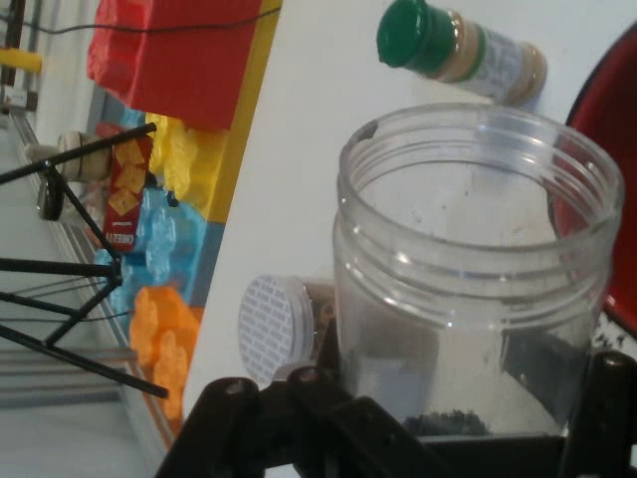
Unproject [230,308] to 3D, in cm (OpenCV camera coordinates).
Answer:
(-9.8, 7.5, 64.3)

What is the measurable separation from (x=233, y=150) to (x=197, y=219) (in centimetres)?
13.2

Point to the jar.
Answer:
[468, 279]

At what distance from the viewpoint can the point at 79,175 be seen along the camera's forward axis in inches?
40.23

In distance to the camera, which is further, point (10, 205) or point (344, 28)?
point (10, 205)

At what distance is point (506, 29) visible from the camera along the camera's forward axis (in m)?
0.38

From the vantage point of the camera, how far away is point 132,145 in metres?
1.04

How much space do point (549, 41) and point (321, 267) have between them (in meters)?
0.25

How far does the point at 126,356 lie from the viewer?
105.1cm

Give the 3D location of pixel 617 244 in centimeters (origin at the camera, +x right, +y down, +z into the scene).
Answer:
(13.2, 0.3, 27.2)

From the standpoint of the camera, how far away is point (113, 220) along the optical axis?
1.05 meters

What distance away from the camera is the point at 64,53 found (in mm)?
1476

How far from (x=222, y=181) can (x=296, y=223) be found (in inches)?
15.38

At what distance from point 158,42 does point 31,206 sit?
1105 millimetres

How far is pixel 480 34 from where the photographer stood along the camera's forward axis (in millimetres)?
322

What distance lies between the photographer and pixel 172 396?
880mm

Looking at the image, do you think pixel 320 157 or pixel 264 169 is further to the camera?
pixel 264 169

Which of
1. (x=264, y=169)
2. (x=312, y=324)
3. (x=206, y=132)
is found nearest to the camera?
(x=312, y=324)
